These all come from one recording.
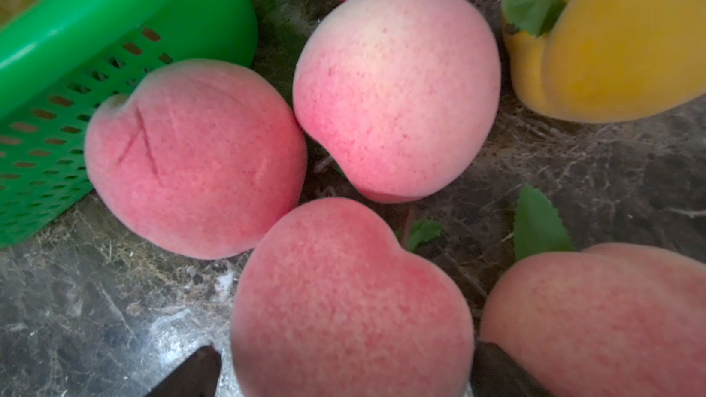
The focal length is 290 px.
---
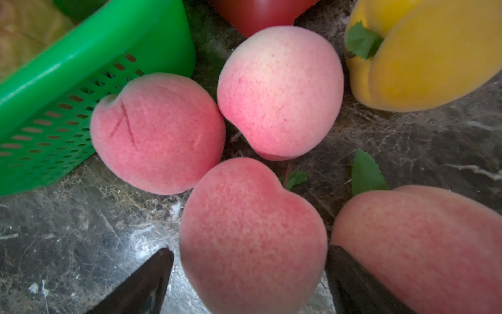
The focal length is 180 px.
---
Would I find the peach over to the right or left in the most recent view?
Left.
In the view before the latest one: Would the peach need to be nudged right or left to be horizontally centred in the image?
Right.
